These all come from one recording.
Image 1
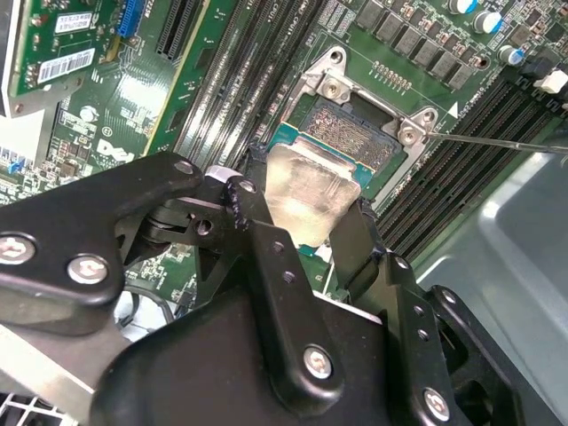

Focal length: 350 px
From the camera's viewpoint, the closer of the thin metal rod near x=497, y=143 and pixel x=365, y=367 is pixel x=365, y=367.
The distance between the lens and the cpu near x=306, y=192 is 15 centimeters.
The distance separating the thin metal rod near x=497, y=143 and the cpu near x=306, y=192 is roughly 8 centimeters.
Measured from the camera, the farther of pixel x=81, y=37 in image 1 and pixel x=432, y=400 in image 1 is pixel x=81, y=37 in image 1.
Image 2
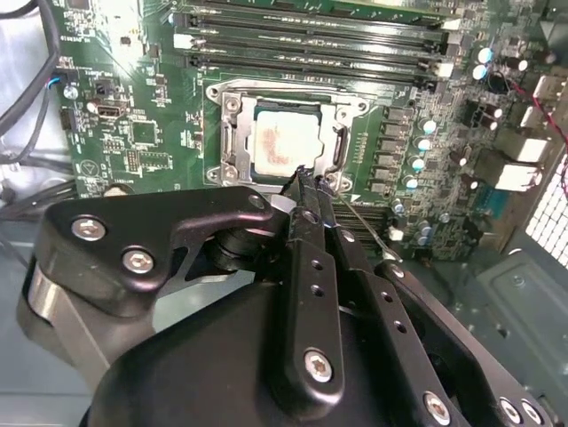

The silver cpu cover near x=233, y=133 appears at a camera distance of 23 centimeters.
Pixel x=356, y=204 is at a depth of 26 centimeters.
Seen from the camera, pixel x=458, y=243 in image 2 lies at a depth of 28 centimeters.
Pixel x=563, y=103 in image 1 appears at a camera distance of 16 centimeters.
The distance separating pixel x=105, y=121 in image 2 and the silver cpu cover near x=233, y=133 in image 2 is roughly 8 centimeters.
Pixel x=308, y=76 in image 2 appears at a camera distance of 21 centimeters.
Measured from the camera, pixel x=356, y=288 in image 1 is 12 centimeters away.
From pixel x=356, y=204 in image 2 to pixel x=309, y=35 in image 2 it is 12 centimeters.
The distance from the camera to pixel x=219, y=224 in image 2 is 10 centimeters.
